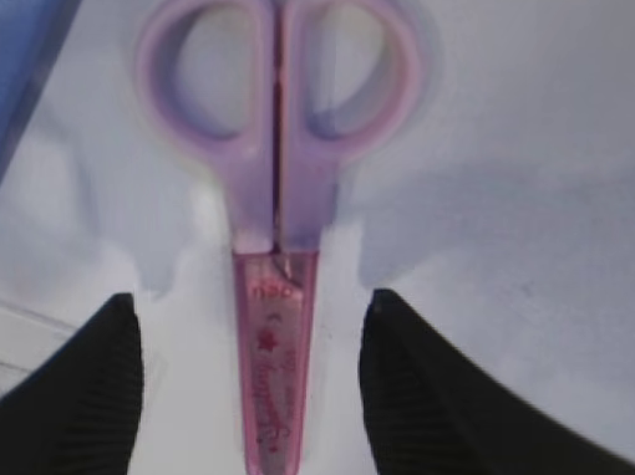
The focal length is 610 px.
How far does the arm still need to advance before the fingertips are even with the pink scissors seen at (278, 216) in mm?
13 millimetres
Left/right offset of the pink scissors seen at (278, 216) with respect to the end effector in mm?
right by 6 millimetres
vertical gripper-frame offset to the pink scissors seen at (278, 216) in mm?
up by 14 millimetres
